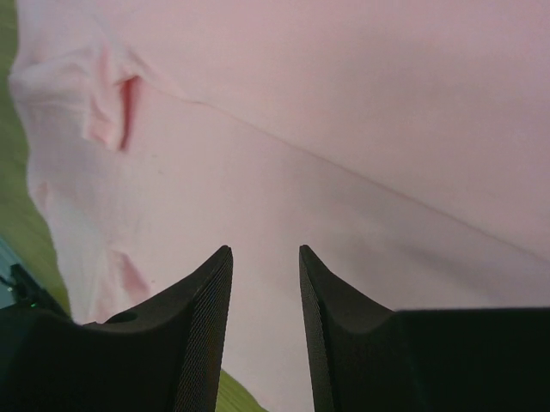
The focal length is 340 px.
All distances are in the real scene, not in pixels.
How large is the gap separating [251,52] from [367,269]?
0.14m

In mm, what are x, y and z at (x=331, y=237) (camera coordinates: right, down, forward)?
(31, 17, 196)

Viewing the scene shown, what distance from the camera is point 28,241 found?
46.0 centimetres

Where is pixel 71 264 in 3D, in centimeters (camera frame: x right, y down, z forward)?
(-24.1, 6.6, 39.5)

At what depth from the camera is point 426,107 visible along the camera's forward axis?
0.15m

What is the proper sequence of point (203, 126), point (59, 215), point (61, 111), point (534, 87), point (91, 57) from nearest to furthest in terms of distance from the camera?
point (534, 87) < point (203, 126) < point (91, 57) < point (61, 111) < point (59, 215)

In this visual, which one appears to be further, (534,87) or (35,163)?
(35,163)

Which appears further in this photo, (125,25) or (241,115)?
(125,25)

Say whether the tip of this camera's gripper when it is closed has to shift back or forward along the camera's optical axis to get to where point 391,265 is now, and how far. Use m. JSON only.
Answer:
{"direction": "forward", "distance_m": 0.031}

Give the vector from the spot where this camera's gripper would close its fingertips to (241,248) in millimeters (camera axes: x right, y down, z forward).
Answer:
(-20, 9, 89)

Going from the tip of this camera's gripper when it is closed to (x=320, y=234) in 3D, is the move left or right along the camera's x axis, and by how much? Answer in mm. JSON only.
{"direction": "right", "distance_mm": 31}

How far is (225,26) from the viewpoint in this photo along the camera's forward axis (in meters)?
0.21

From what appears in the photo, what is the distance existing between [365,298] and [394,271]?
10.0cm

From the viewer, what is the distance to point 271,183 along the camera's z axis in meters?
0.21

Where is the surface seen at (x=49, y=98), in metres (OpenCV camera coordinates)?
(-0.233, -0.113, 0.344)

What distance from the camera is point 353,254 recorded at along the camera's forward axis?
0.19 meters

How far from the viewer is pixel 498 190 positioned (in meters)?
0.15

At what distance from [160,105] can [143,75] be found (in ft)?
0.09

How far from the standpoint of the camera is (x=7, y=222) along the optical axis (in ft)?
1.61

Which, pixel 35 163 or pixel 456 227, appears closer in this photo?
pixel 456 227

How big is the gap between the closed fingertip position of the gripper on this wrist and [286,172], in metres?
0.07

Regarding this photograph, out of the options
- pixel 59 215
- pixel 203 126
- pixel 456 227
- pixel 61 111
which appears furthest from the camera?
pixel 59 215

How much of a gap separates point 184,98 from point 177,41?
0.04 metres

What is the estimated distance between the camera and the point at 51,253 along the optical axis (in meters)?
0.42

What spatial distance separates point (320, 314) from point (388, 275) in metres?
0.12

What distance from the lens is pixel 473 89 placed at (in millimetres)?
143

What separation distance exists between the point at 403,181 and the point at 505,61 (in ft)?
0.21
